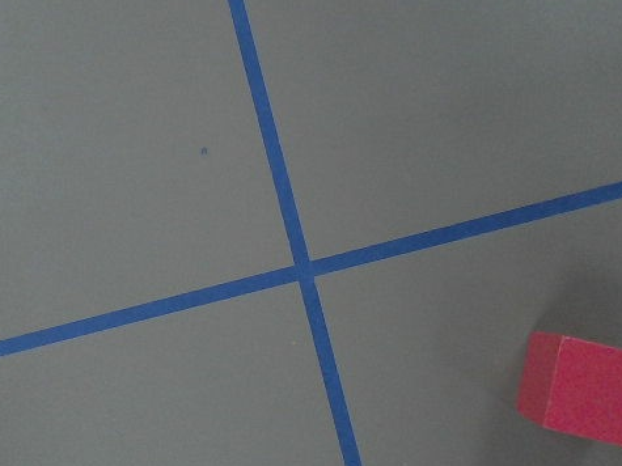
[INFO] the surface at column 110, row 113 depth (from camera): 16 in
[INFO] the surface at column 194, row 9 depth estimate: 16 in
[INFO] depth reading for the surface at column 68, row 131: 16 in
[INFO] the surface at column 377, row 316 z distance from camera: 15 in
